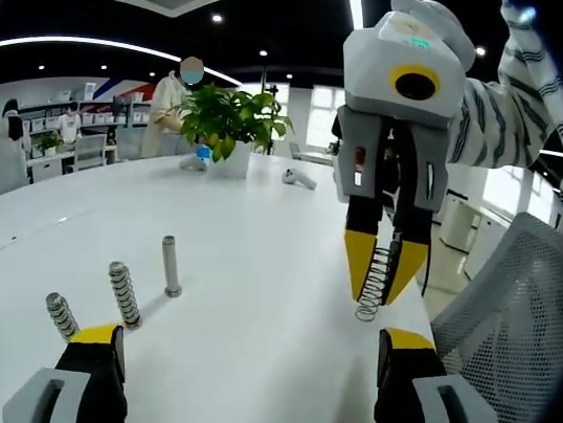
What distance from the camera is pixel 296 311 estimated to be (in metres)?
0.190

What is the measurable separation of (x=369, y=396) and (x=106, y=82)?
6759mm

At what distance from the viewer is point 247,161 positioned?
0.758 m

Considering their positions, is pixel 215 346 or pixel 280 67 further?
pixel 280 67

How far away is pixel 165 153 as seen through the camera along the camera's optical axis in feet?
4.511

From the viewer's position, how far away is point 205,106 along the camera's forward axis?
23.89 inches

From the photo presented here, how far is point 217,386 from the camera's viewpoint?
0.104 metres

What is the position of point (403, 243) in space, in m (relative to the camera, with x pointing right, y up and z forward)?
(0.078, -0.019, 0.125)

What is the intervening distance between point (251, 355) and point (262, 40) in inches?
206.27

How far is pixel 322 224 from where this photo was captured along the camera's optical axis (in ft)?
1.411

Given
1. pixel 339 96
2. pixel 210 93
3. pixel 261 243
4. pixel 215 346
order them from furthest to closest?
pixel 339 96 → pixel 210 93 → pixel 261 243 → pixel 215 346

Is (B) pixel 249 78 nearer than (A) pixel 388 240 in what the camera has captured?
No

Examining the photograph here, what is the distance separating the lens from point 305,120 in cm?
545.2

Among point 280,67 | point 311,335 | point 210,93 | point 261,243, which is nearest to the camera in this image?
point 311,335

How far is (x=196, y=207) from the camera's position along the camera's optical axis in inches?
16.37

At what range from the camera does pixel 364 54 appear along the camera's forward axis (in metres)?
0.088

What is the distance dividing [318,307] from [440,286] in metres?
2.319

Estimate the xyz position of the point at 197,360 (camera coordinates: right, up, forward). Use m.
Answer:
(-0.057, -0.104, 0.120)

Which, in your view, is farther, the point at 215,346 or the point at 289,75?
the point at 289,75

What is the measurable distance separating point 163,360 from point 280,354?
0.087m

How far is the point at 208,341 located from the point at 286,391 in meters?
0.069

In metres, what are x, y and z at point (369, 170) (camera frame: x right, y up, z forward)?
(0.058, 0.027, 0.134)

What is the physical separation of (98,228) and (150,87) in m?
6.514
